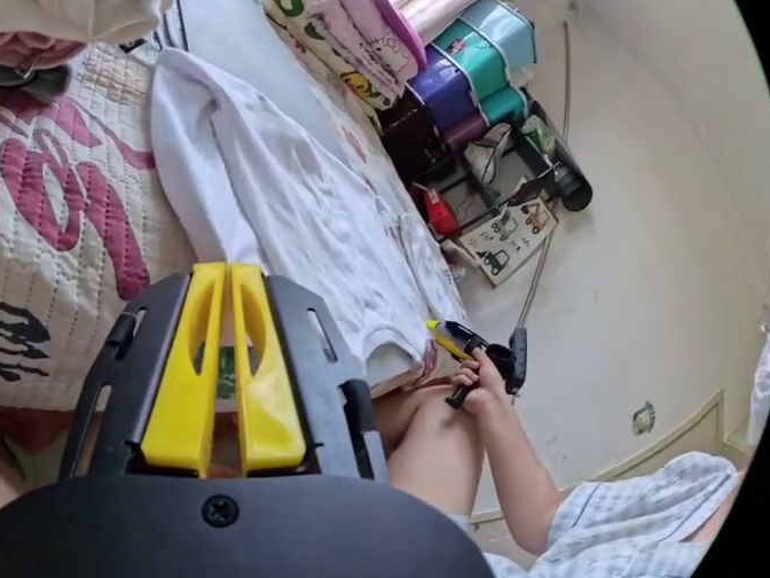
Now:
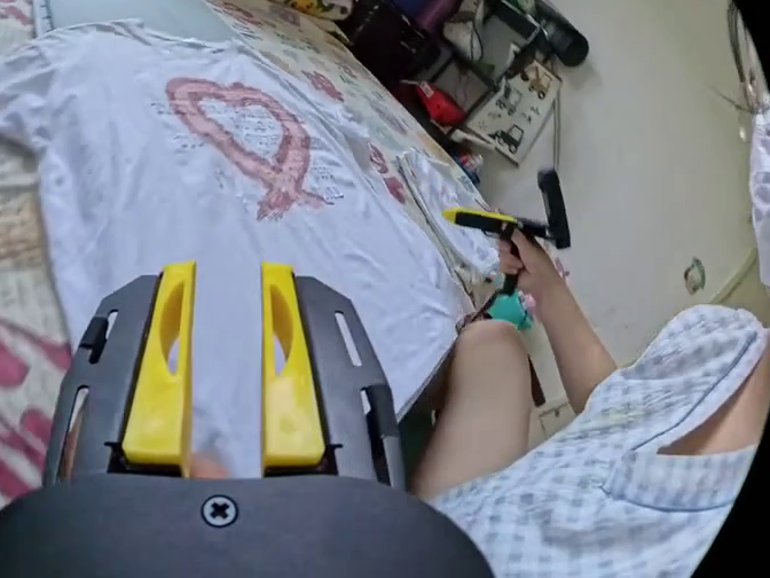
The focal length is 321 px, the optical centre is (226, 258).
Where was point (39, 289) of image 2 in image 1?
[127, 116]
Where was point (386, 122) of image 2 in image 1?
[395, 196]
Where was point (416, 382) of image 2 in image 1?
[391, 366]
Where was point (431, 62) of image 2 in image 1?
[445, 176]
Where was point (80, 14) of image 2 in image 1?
out of view
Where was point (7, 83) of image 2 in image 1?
hidden
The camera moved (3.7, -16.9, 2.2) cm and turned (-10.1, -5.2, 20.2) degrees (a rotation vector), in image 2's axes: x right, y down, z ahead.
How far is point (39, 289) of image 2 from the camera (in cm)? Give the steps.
In image 1: (127, 116)
Lens distortion: too large to triangulate
Depth ≈ 24.0 cm
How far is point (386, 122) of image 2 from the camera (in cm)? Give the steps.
In image 1: (395, 196)
Lens distortion: too large to triangulate
Depth ≈ 89.6 cm
